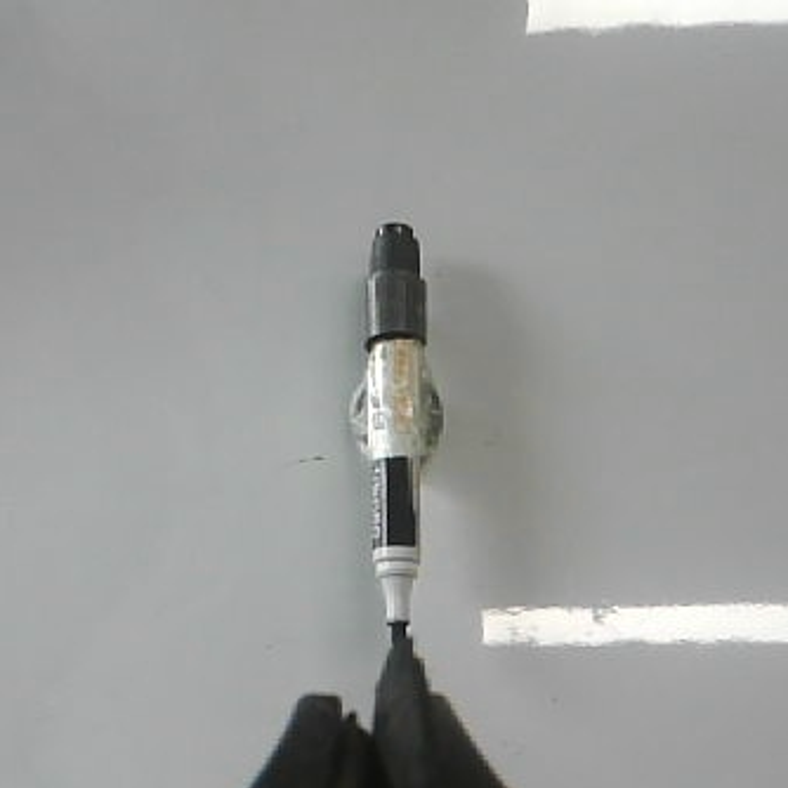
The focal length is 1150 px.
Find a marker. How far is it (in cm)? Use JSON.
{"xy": [404, 418], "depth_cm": 32.4}
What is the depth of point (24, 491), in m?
0.38
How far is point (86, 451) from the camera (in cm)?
38.2
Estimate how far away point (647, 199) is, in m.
0.39
